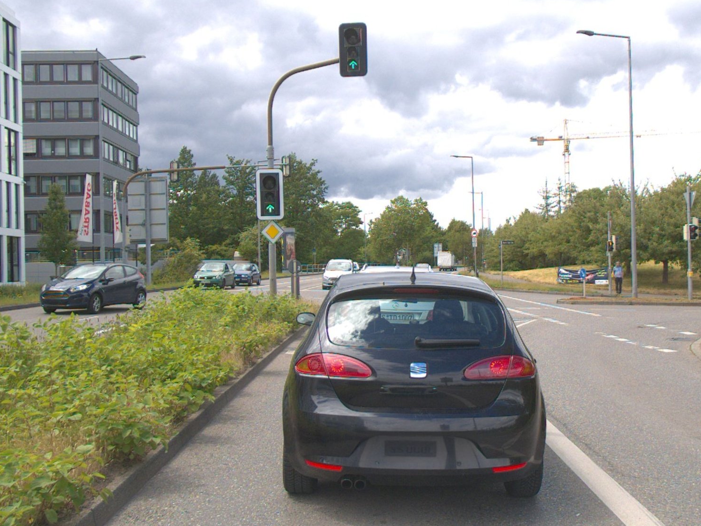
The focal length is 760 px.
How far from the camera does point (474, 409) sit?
14.7 feet

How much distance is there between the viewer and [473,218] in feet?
216

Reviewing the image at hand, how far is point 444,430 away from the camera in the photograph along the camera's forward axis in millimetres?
4429

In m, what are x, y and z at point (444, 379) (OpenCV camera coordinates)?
(0.56, 0.66, 4.54)

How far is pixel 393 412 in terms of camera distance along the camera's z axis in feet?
14.6

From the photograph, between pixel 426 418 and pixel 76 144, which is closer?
pixel 426 418

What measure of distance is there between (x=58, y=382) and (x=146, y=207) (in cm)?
3686

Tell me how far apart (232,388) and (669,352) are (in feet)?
28.2

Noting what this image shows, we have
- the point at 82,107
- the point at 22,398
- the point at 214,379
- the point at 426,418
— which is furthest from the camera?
the point at 82,107

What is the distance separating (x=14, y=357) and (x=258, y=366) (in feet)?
12.8

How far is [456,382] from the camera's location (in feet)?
14.8

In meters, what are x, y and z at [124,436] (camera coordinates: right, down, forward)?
(-1.57, 1.15, 5.40)

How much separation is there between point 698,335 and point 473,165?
1993 inches

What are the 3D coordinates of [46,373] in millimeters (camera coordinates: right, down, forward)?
(-2624, 914, 6733)

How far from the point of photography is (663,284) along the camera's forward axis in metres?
46.7

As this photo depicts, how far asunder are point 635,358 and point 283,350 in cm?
595

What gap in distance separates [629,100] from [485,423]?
1139 inches

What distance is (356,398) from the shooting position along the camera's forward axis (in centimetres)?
458

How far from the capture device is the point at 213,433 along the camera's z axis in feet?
22.8

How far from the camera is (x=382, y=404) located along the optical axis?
4.46m

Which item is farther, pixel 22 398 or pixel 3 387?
pixel 3 387

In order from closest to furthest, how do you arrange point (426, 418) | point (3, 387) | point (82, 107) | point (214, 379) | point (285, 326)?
1. point (426, 418)
2. point (3, 387)
3. point (214, 379)
4. point (285, 326)
5. point (82, 107)

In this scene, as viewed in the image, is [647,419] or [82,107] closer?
[647,419]
